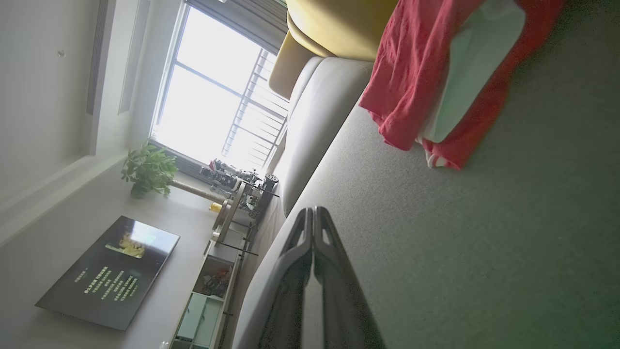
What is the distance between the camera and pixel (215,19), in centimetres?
319.9 cm from the camera.
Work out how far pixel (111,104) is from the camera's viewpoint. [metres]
Roughly 3.119 m.
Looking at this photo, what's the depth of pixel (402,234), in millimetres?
Its depth is about 207 mm.
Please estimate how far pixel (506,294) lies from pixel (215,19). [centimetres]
It's about 416.0 cm.
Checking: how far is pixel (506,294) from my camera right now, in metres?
Close to 0.133 m.
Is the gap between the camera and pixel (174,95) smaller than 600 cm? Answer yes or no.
Yes
